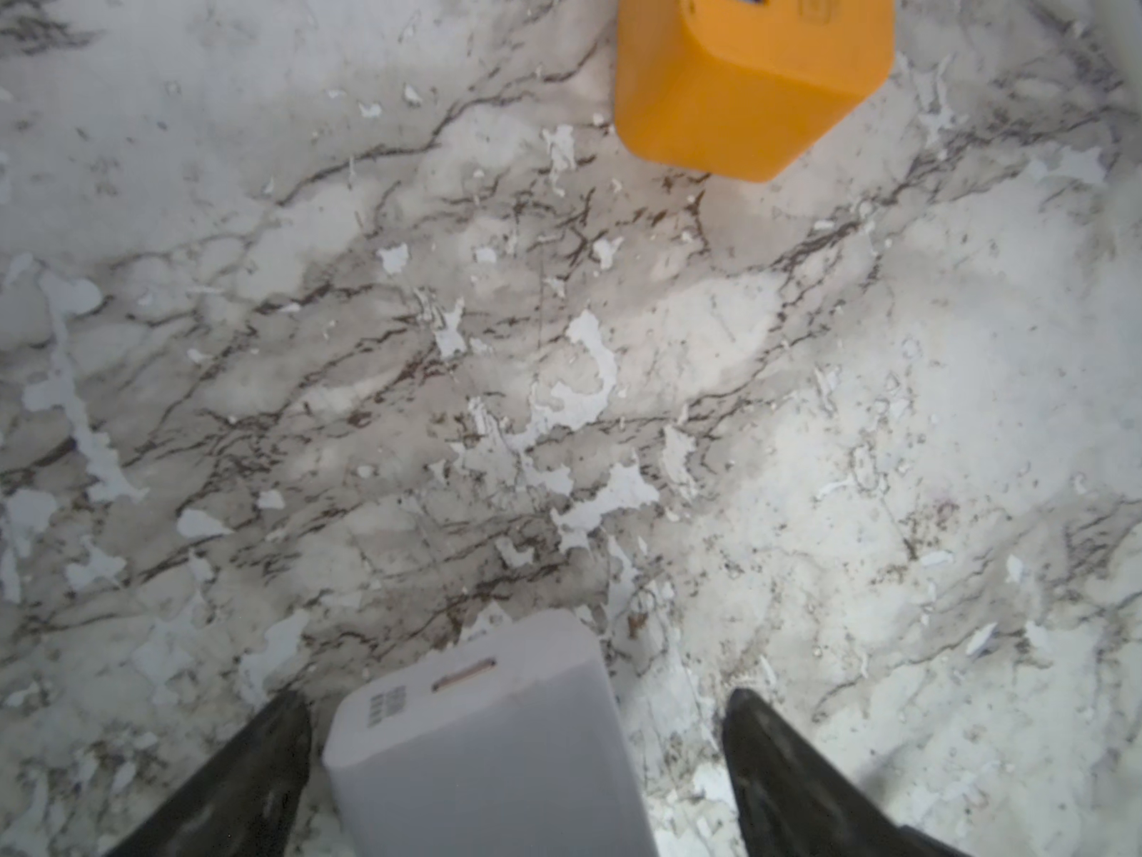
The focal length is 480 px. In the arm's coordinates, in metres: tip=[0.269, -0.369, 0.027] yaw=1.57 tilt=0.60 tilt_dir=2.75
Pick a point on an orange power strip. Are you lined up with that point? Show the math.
Orange power strip: at (750, 81)
Where the gripper would land, going straight down: (508, 708)
Error right in the picture: about 0.044 m
Error up in the picture: about 0.115 m
Picture right, in the arm's axes = (cos(yaw), sin(yaw)) = (cos(1.57), sin(1.57)) = (0.001, 1.000)
Picture up, in the arm's axes = (-sin(yaw), cos(yaw)) = (-1.000, 0.001)
Move = error right * picture right + error up * picture up = 0.044 * (0.001, 1.000) + 0.115 * (-1.000, 0.001) = (-0.115, 0.044) m
Target = tip + move = (0.269, -0.369) + (-0.115, 0.044) = (0.154, -0.325) m
Length of the move = sqrt((-0.115)^2 + 0.044^2) = 0.123 m
Lined up (within 0.02 m)? 0.123 >= 0.02, so no
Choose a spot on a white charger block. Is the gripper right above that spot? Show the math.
White charger block: at (483, 750)
Where the gripper would land, going straight down: (508, 708)
Error right in the picture: about -0.008 m
Error up in the picture: about 0.001 m
Picture right, in the arm's axes = (cos(yaw), sin(yaw)) = (cos(1.57), sin(1.57)) = (0.001, 1.000)
Picture up, in the arm's axes = (-sin(yaw), cos(yaw)) = (-1.000, 0.001)
Move = error right * picture right + error up * picture up = -0.008 * (0.001, 1.000) + 0.001 * (-1.000, 0.001) = (-0.001, -0.008) m
Target = tip + move = (0.269, -0.369) + (-0.001, -0.008) = (0.268, -0.377) m
Length of the move = sqrt((-0.001)^2 + (-0.008)^2) = 0.008 m
Lined up (within 0.02 m)? 0.008 < 0.02, so yes
